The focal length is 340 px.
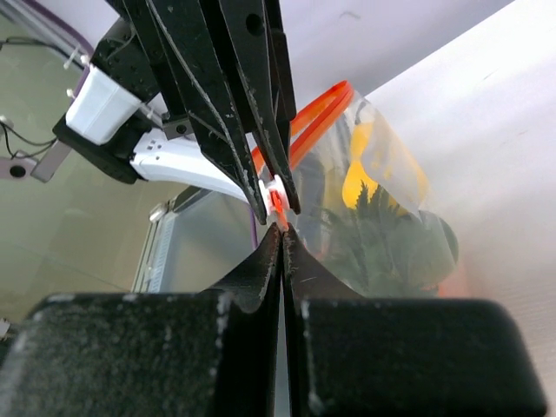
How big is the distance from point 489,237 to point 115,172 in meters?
0.490

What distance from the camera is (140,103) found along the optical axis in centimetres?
33.4

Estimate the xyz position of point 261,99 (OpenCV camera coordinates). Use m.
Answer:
(-0.004, -0.046, 0.156)

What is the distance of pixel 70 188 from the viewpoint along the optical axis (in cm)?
134.6

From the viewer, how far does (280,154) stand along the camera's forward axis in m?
0.161

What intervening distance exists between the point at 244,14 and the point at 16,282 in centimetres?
155.8

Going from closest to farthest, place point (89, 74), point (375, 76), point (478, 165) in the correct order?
1. point (89, 74)
2. point (478, 165)
3. point (375, 76)

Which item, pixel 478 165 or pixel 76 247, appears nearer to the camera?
pixel 478 165

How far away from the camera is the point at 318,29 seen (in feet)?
1.938

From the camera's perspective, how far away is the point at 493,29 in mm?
506

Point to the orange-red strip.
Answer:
[317, 114]

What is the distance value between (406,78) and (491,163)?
0.252 meters

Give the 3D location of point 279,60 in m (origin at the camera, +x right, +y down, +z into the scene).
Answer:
(0.004, -0.072, 0.176)

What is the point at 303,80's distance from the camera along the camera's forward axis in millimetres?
663

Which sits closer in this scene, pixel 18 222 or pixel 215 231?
pixel 215 231

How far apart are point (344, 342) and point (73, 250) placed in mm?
1587

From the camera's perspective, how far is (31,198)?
4.137 feet

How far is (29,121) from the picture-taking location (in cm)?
110.8
